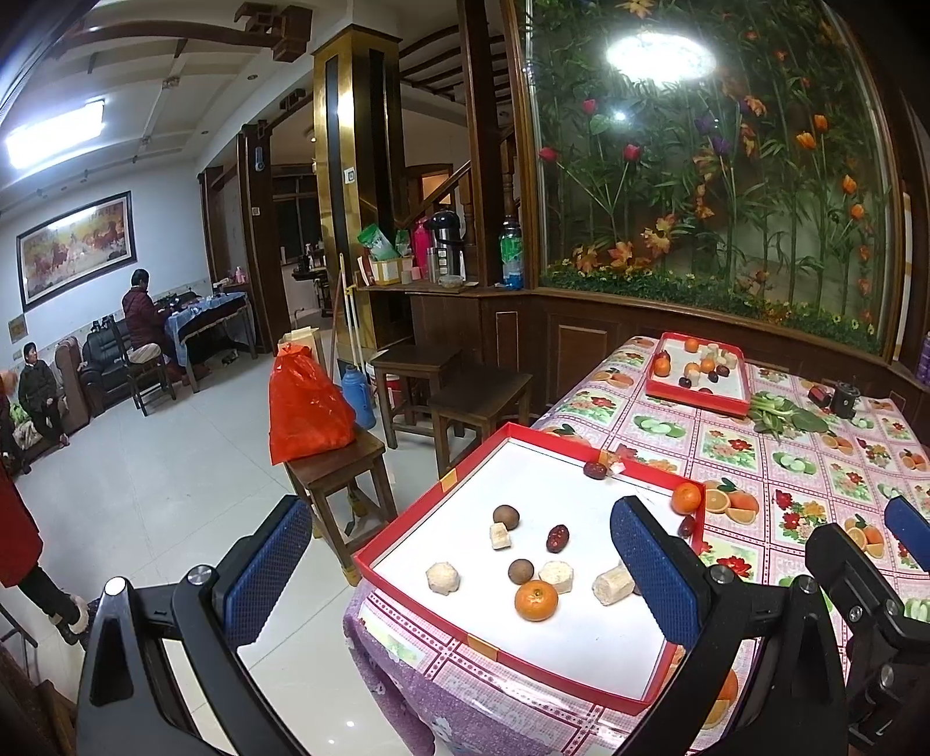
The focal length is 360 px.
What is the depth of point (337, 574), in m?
1.090
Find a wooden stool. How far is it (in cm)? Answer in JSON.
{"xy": [476, 400], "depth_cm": 126.7}
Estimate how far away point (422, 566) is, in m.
0.294
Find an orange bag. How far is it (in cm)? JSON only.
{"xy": [311, 416], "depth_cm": 91.5}
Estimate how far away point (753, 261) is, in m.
1.025
